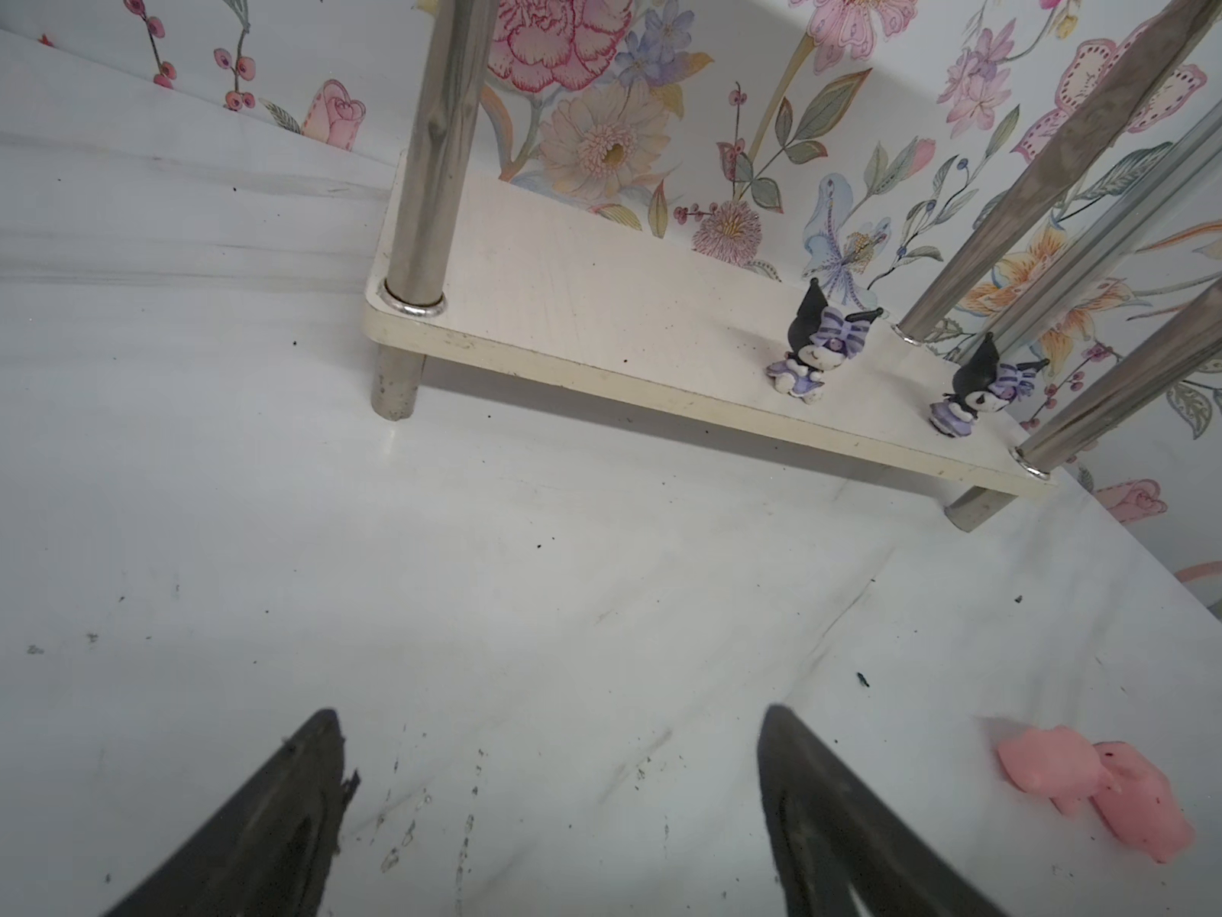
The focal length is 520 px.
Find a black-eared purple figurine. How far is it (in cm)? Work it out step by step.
Pixel: (829, 335)
Edges: (788, 329), (848, 359)
Apparent size = sqrt((848 - 788)^2 + (359 - 329)^2) = 67 px
Physical size: about 3.7 cm
Distance = focal length * physical size / apparent size = 520 * 3.7 / 67 = 28.7 cm
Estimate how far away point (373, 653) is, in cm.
19.4
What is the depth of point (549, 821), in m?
0.179
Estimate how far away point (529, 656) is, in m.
0.216
